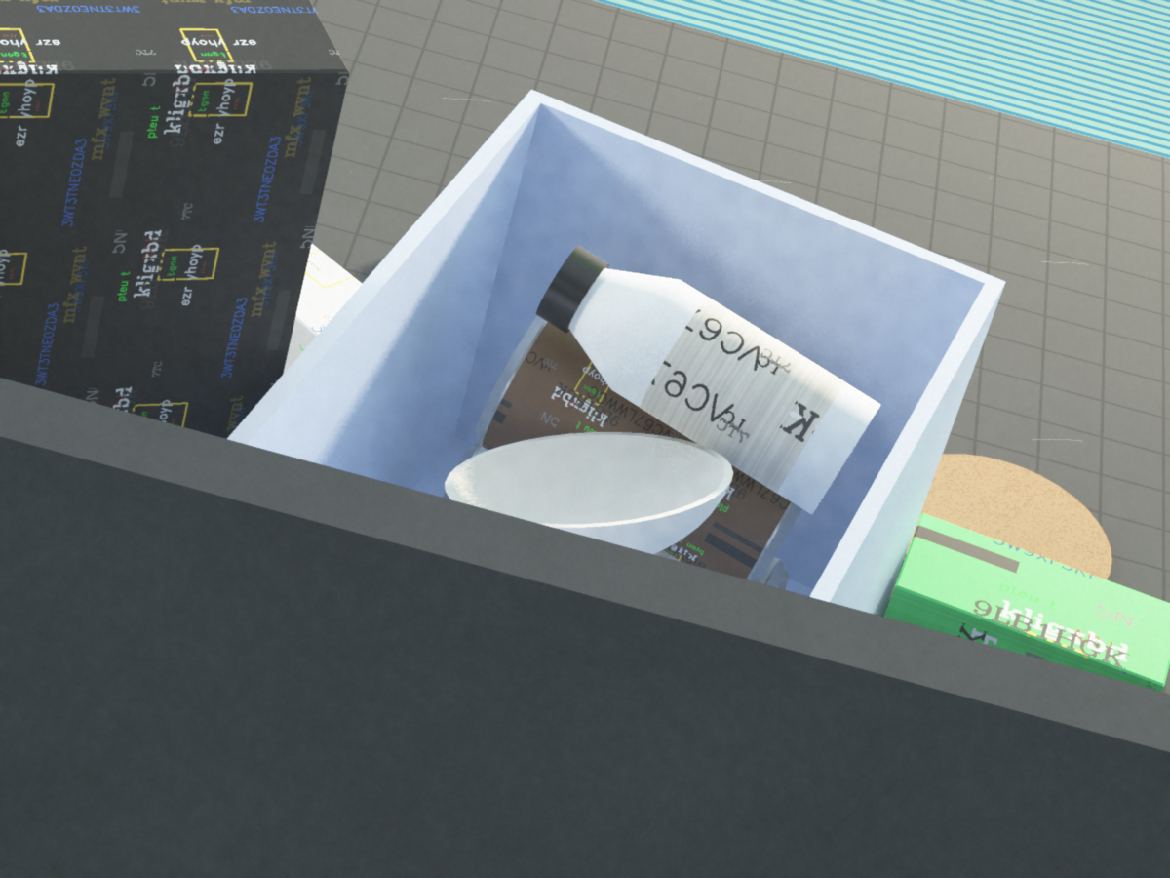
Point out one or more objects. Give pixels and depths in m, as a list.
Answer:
- bottle (711,376): 1.238 m

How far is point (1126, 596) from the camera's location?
54.73 inches

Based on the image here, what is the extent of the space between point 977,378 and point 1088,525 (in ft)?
0.359

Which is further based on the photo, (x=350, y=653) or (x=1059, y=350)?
(x=1059, y=350)

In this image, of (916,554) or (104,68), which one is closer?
(104,68)

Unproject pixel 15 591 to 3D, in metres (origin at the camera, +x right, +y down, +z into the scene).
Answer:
(-0.127, 0.034, 0.766)

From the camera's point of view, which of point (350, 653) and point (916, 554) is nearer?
point (350, 653)

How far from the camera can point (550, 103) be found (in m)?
1.347

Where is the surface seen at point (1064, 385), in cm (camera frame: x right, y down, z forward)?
(22.0, -2.4, 158.5)

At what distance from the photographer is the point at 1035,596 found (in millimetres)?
1376

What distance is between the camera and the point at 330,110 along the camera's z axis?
1.116 meters

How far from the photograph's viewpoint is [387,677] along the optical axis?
2.511ft

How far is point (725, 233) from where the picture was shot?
52.97 inches

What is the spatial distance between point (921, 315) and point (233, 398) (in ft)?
0.968

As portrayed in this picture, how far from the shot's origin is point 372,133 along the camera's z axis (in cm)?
162.1

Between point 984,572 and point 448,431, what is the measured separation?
0.229 m

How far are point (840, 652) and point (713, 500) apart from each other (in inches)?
17.99

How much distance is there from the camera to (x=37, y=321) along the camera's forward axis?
1.129 metres
